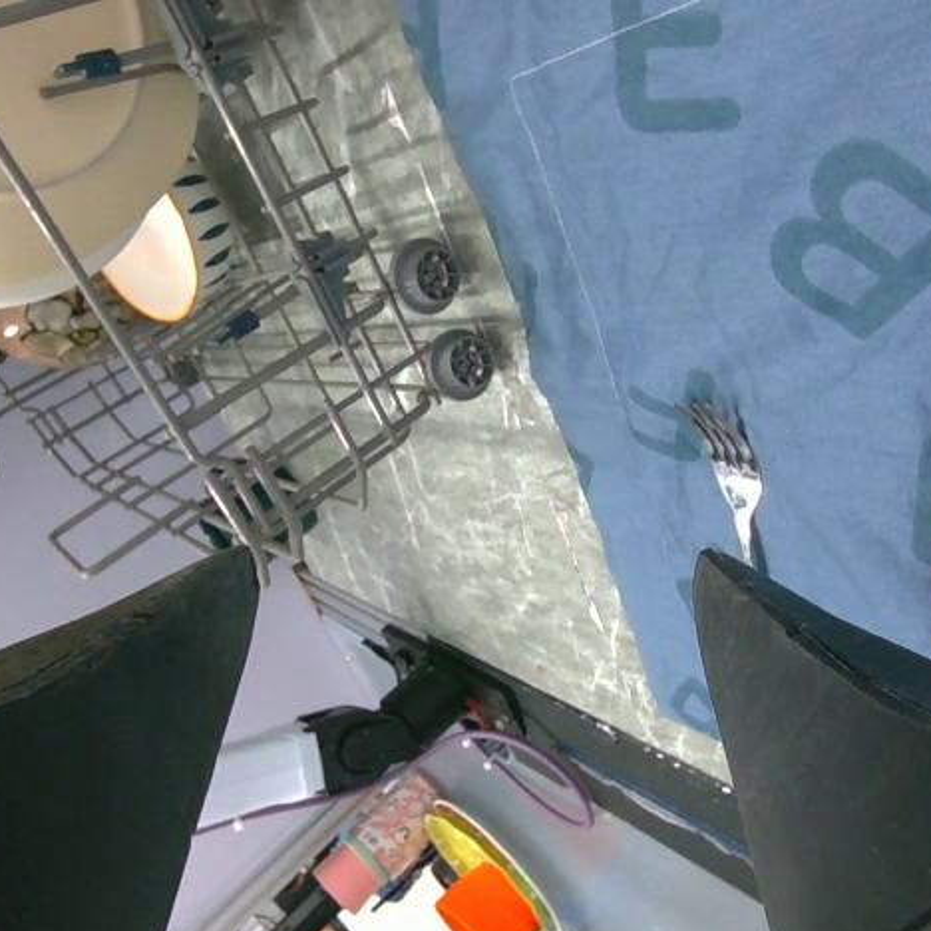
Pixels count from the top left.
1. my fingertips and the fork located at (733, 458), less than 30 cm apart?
yep
